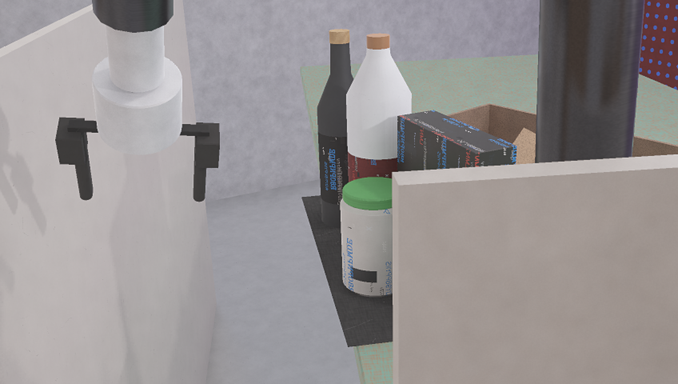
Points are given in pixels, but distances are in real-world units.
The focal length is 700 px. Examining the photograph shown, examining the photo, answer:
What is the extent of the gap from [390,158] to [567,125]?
494mm

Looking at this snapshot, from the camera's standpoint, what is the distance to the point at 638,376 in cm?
41.9

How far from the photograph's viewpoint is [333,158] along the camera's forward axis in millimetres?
1056

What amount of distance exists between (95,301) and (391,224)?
46.8 centimetres

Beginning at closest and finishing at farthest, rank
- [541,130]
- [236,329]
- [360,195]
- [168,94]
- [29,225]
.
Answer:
[541,130] < [168,94] < [29,225] < [360,195] < [236,329]

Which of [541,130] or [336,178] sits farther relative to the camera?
[336,178]

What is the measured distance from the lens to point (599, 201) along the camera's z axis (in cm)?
37.3

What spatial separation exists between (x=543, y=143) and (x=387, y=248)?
1.401ft

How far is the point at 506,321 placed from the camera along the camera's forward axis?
39.5 centimetres

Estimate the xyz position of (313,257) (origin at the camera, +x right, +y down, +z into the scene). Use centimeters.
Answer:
(-10.6, 27.4, 292.8)

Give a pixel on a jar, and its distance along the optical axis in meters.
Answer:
[368,236], 0.858 meters

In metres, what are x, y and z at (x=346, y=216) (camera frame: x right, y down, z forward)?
(0.009, 0.030, 0.867)

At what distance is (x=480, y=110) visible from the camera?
1.290 m

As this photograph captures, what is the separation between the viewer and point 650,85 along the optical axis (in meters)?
1.900

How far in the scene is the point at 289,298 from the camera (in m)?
2.621

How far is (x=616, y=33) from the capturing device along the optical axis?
0.411 metres

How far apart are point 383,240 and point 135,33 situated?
16.71 inches

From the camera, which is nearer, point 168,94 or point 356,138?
point 168,94
